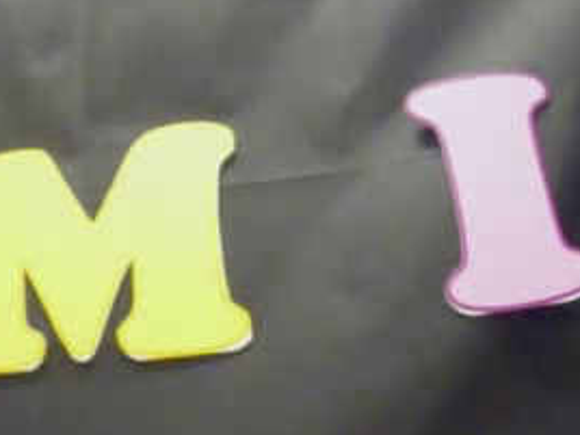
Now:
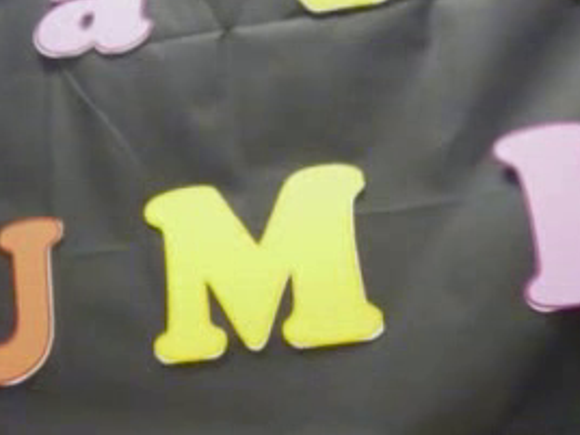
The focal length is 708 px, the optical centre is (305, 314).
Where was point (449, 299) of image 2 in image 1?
[342, 297]
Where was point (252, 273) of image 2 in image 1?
[82, 259]
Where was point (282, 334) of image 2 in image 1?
[116, 340]
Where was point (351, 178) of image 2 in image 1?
[219, 139]
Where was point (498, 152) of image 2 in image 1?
[413, 107]
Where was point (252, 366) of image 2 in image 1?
[77, 383]
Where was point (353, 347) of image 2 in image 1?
[212, 360]
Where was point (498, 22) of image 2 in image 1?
out of view
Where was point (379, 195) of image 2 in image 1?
[254, 162]
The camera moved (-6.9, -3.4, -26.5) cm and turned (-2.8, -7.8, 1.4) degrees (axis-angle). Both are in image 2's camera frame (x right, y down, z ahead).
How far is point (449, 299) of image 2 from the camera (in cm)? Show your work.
Match in image 1: (342, 297)
Lens distortion: small
Without the rotation = (342, 297) rotated by (2.8, 7.8, -1.4) degrees = (439, 260)
Parallax in y = 260 − 299 = -39 px
Pixels from centre = 260 − 314 = -54 px
Depth = (focal length × move down − pixels from centre × move ahead) / parallax = (708 × (-3.4) − (-54) × (-26.5)) / (-39) = (-2407.2 − 1431) / (-39) = -3838.2 / (-39) = 98.4 cm
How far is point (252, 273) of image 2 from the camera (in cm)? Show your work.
Match in image 1: (82, 259)
Lens distortion: too large to triangulate
Depth by eye ≈ 106.3 cm
